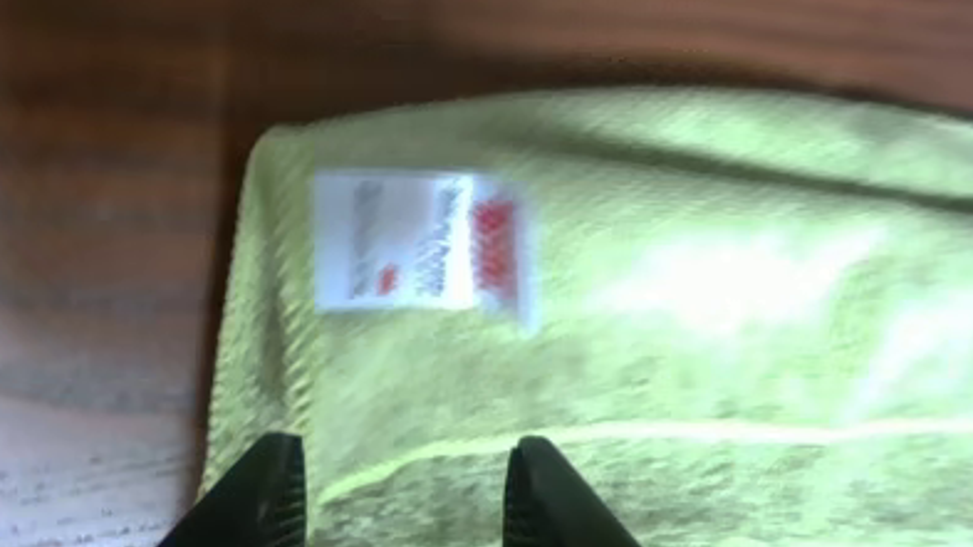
Where should a highlight box go to cover the cloth at (847, 372), left or right?
right
If the cloth at (847, 372) swapped spots with whatever lies at the centre of the frame, would the cloth at (847, 372) head left or right?
left
